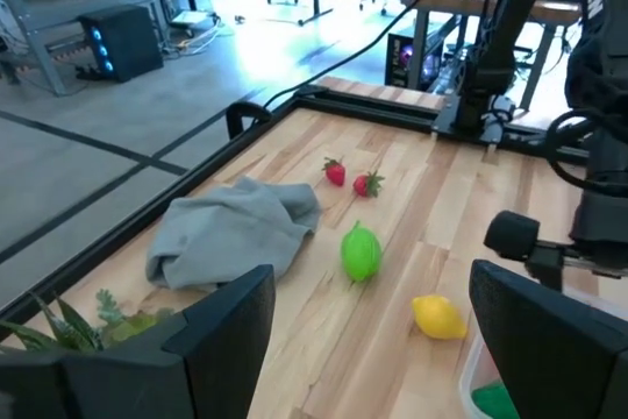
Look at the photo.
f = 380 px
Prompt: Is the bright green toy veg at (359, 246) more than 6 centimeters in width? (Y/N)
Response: N

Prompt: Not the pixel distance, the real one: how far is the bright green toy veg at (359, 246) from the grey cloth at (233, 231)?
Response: Around 15.4 centimeters

